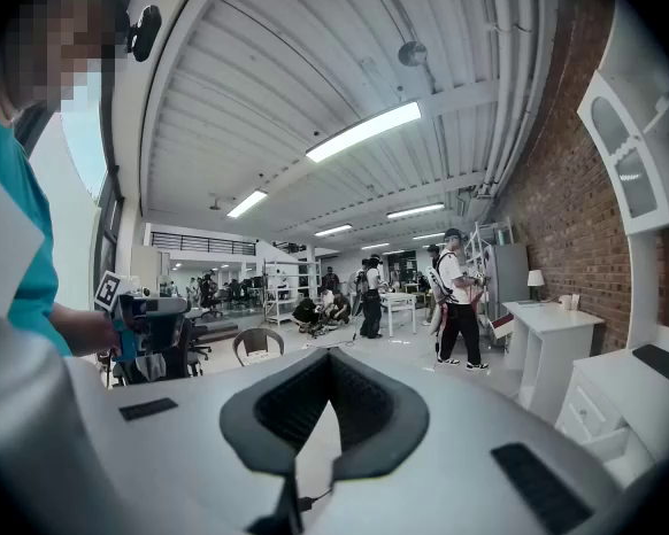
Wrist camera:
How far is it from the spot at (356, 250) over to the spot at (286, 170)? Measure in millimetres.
I get 3463 millimetres.

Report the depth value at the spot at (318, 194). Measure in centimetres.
Around 327.8 centimetres.

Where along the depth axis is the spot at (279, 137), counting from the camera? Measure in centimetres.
Roughly 172.1 centimetres from the viewpoint.

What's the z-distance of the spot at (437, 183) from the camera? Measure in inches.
The depth is 111.2 inches.

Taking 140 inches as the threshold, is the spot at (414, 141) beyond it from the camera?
no

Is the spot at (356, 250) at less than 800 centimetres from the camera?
yes

